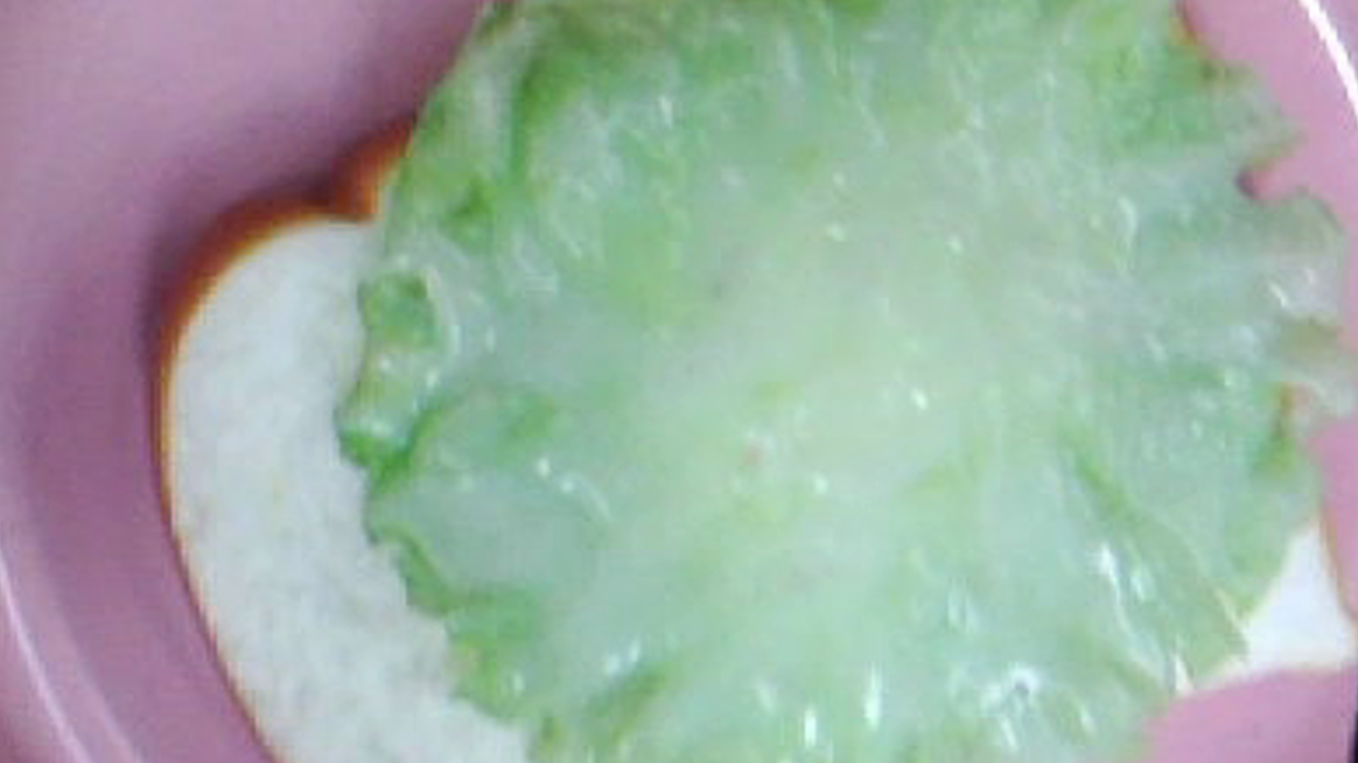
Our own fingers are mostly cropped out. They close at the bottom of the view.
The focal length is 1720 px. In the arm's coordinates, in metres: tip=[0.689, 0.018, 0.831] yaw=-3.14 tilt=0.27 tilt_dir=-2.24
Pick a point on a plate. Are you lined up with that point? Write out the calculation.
Plate: pixel (71, 68)
Where the gripper would land: (532, 488)
Error right in the image ≈ -0.049 m
Error up in the image ≈ 0.045 m
Image right, in the arm's axes = (cos(yaw), sin(yaw)) = (cos(-3.14), sin(-3.14)) = (-1.000, -0.002)
Image up, in the arm's axes = (-sin(yaw), cos(yaw)) = (0.002, -1.000)
Move = error right * image right + error up * image up = -0.049 * (-1.000, -0.002) + 0.045 * (0.002, -1.000) = (0.049, -0.045) m
New position = tip + move = (0.689, 0.018) + (0.049, -0.045) = (0.738, -0.027) m
Distance to move = sqrt(0.049^2 + (-0.045)^2) = 0.067 m
Lined up (within 0.02 m)? 0.067 >= 0.02, so no
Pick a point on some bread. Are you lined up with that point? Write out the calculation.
Bread: pixel (316, 607)
Where the gripper would land: (532, 488)
Error right in the image ≈ -0.024 m
Error up in the image ≈ -0.014 m
Image right, in the arm's axes = (cos(yaw), sin(yaw)) = (cos(-3.14), sin(-3.14)) = (-1.000, -0.002)
Image up, in the arm's axes = (-sin(yaw), cos(yaw)) = (0.002, -1.000)
Move = error right * image right + error up * image up = -0.024 * (-1.000, -0.002) + (-0.014) * (0.002, -1.000) = (0.024, 0.014) m
New position = tip + move = (0.689, 0.018) + (0.024, 0.014) = (0.713, 0.032) m
Distance to move = sqrt(0.024^2 + 0.014^2) = 0.028 m
Lined up (within 0.02 m)? 0.028 >= 0.02, so no
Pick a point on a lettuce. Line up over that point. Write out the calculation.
Lettuce: pixel (841, 348)
Where the gripper would land: (532, 488)
Error right in the image ≈ 0.035 m
Error up in the image ≈ 0.016 m
Image right, in the arm's axes = (cos(yaw), sin(yaw)) = (cos(-3.14), sin(-3.14)) = (-1.000, -0.002)
Image up, in the arm's axes = (-sin(yaw), cos(yaw)) = (0.002, -1.000)
Move = error right * image right + error up * image up = 0.035 * (-1.000, -0.002) + 0.016 * (0.002, -1.000) = (-0.035, -0.016) m
New position = tip + move = (0.689, 0.018) + (-0.035, -0.016) = (0.654, 0.002) m
Distance to move = sqrt((-0.035)^2 + (-0.016)^2) = 0.038 m
Already lined up (within 0.02 m)? 0.038 >= 0.02, so no
